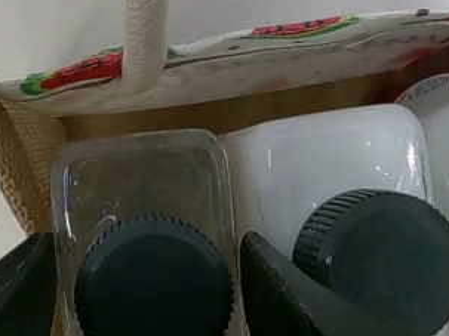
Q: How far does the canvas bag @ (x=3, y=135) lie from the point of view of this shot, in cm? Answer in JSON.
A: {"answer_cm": 15.4}
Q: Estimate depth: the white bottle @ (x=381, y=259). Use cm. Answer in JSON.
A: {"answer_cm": 12.9}
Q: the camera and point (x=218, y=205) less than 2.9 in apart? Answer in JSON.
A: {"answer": false}
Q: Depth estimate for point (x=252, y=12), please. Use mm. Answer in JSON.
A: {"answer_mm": 308}
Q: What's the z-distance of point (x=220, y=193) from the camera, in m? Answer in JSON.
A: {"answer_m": 0.145}
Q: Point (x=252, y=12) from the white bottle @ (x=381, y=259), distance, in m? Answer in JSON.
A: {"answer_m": 0.206}
